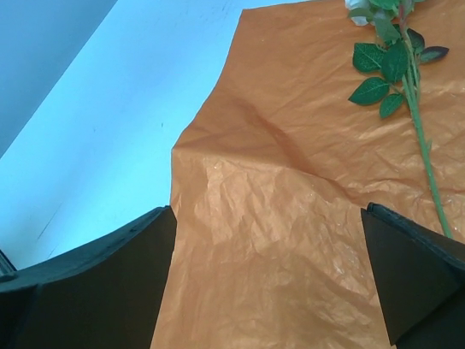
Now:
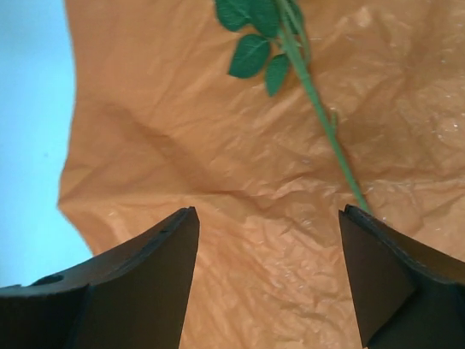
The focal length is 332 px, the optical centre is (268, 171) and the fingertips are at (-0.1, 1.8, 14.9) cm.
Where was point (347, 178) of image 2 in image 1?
[431, 187]
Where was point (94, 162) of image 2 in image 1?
[214, 130]
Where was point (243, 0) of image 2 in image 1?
[379, 55]
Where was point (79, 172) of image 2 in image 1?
[200, 133]
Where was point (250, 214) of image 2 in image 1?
[339, 197]
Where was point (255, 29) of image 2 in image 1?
[381, 75]
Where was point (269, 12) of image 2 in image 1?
[401, 62]
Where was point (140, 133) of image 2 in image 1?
[260, 122]
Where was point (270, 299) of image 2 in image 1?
[327, 283]
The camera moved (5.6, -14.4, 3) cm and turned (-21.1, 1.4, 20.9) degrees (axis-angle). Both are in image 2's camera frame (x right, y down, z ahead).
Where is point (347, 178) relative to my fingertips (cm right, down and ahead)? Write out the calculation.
Match in image 1: (431, 187)
Lens distortion: small
Corrected for the turn = (431, 187) rotated by (21.1, -1.4, -20.9) degrees = (406, 0)
Parallax in y = 0 - 178 = -178 px
Pixels from centre = 0 - 171 = -171 px
Depth = (focal length * move down - pixels from centre * move ahead) / parallax = (332 * (-14.4) - (-171) * 3) / (-178) = (-4780.8 - (-513)) / (-178) = -4267.8 / (-178) = 24.0 cm
Right of the camera = (x - centre x) * depth / focal length = (347 - 268) * 24.0 / 332 = 5.7 cm
Down from the camera = (y - centre y) * depth / focal length = (178 - 171) * 24.0 / 332 = 0.5 cm
Offset = (right, down, depth) - fingertips = (5.7, 0.5, 24.0) - (-0.1, 1.8, 14.9) = (5.8, -1.3, 9.1) cm
Between the fingers? no
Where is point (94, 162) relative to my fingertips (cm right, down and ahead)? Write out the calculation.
Match in image 1: (214, 130)
Lens distortion: small
Corrected for the turn = (214, 130) rotated by (21.1, -1.4, -20.9) degrees = (163, 24)
Parallax in y = 24 - 162 = -138 px
Pixels from centre = 24 - 171 = -147 px
Depth = (focal length * move down - pixels from centre * move ahead) / parallax = (332 * (-14.4) - (-147) * 3) / (-138) = (-4780.8 - (-441)) / (-138) = -4339.8 / (-138) = 31.4 cm
Right of the camera ≈ -16.6 cm
Down from the camera ≈ -0.8 cm
Offset = (right, down, depth) - fingertips = (-16.6, -0.8, 31.4) - (-0.1, 1.8, 14.9) = (-16.5, -2.6, 16.5) cm
Between the fingers? no
